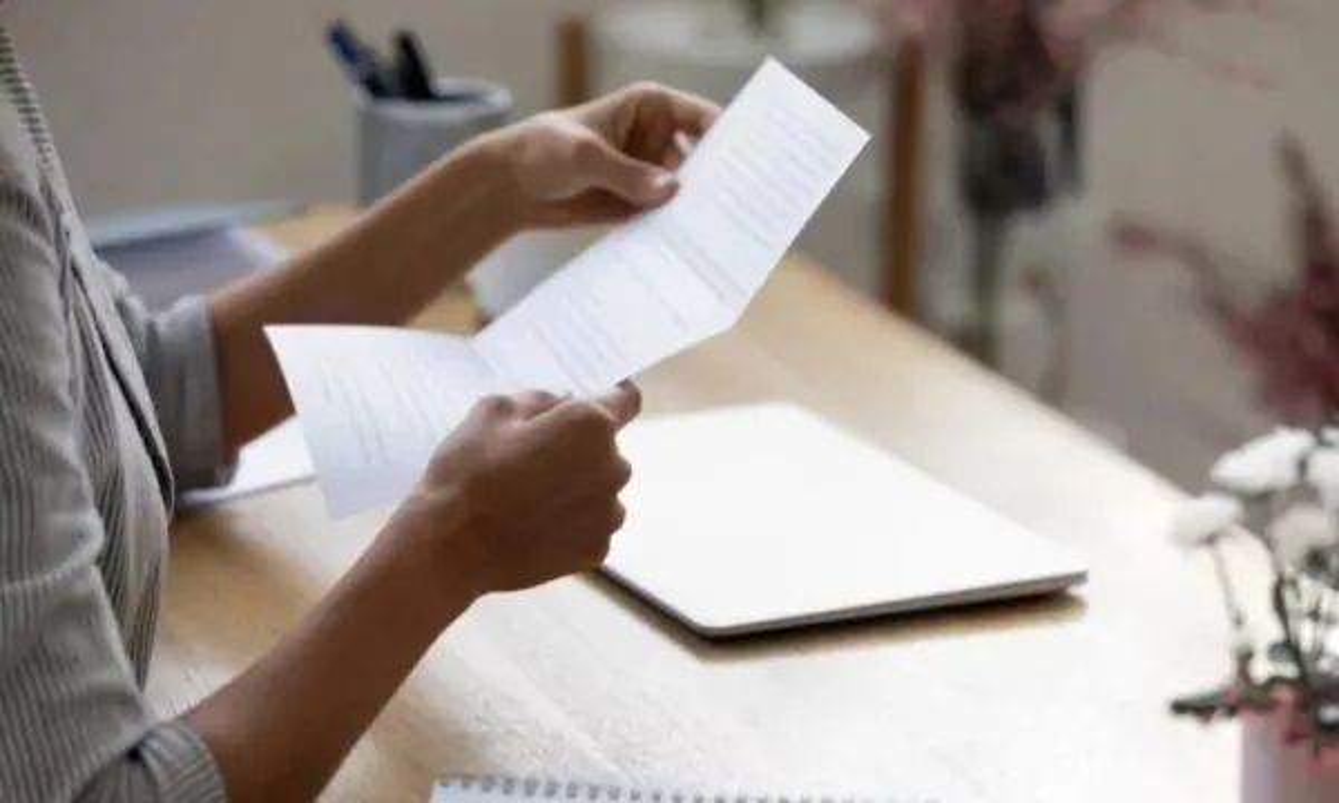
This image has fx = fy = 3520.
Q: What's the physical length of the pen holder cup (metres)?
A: 0.10
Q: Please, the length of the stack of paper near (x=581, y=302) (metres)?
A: 0.30
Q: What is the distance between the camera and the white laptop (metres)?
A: 1.73
